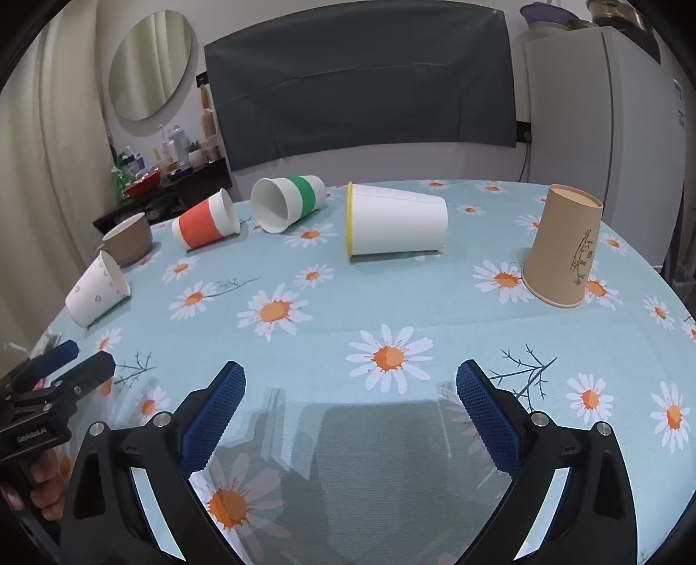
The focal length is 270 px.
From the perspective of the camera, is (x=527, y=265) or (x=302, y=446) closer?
(x=302, y=446)

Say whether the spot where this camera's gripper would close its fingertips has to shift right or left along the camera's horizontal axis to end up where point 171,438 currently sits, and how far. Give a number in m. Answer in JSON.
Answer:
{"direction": "left", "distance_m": 0.053}

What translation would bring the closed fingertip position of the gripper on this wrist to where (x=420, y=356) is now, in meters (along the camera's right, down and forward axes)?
(0.046, 0.006, 0.032)

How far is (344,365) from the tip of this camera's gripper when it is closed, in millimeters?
37

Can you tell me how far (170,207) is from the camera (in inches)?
33.46

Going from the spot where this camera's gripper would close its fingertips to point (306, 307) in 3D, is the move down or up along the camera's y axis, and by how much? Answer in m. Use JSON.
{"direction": "up", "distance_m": 0.022}

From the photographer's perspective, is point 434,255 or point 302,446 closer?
point 302,446

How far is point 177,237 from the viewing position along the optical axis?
1.054 feet

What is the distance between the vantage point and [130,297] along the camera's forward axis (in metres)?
0.28

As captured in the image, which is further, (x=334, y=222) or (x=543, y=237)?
(x=334, y=222)

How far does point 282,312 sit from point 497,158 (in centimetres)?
103.0

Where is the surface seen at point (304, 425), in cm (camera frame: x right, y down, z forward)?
(-2.4, 7.6, 13.4)

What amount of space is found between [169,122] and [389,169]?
0.99 m

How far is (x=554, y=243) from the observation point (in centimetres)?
15.8

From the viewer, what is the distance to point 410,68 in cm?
66.8

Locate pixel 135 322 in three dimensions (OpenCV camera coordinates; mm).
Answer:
(-238, 37, 229)

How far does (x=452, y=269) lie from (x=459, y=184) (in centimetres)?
28.7

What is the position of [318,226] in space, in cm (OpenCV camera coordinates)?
(-3.7, -8.1, 33.9)

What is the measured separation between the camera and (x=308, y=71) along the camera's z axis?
709 mm

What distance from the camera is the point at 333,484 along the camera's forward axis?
0.10 meters

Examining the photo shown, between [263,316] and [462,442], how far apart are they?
0.17 m

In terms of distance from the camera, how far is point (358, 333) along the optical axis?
184mm

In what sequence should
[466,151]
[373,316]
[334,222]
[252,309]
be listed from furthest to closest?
[466,151] > [334,222] > [252,309] > [373,316]

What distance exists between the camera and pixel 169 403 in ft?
0.48

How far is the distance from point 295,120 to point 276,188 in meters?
0.70

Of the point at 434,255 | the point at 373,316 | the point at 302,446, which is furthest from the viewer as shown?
the point at 434,255

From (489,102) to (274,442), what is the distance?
1.11 m
